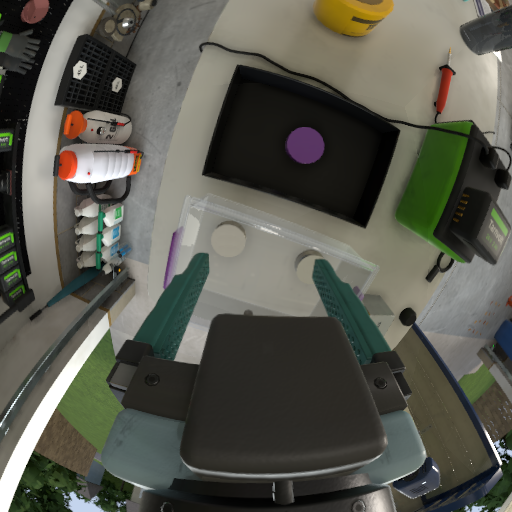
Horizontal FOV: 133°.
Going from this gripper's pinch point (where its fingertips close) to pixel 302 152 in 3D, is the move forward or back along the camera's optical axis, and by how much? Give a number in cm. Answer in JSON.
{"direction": "forward", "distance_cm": 10.3}

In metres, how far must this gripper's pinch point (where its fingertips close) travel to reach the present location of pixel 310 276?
0.199

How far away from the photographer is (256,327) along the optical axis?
0.149 ft

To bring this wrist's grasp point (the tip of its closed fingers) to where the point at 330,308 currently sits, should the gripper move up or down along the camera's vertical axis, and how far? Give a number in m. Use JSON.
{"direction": "down", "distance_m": 0.024}

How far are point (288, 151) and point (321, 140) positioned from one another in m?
0.049

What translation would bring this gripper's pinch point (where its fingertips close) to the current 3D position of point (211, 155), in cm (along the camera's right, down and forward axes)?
(-6.4, -14.1, 10.0)

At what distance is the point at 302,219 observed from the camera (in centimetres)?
33.7

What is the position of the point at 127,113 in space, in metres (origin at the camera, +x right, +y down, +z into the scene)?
(-0.818, -0.907, 1.025)

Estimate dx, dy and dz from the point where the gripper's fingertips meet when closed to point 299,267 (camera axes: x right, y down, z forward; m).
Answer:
(0.064, 0.011, 0.172)

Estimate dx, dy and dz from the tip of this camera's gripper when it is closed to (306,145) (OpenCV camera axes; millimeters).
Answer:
(64, -157, 99)

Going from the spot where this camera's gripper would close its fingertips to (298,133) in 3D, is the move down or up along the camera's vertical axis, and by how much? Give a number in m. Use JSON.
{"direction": "up", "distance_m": 0.172}

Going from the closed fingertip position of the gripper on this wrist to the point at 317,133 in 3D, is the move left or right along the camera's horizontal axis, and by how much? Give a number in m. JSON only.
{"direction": "right", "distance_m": 0.079}

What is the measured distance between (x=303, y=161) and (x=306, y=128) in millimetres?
47

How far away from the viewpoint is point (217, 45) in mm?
216

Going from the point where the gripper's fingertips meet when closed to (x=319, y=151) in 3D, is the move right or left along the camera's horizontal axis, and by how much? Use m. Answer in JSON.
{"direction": "right", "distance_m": 0.083}

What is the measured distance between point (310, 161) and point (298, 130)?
4.6cm

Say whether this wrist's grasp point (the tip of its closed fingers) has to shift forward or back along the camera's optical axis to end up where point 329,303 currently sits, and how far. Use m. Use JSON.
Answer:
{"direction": "back", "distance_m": 0.043}

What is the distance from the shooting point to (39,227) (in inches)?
30.75

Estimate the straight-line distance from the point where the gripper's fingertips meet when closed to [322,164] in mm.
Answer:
216

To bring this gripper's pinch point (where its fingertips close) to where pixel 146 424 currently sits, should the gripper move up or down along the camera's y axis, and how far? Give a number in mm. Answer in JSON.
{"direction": "down", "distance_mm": 33}
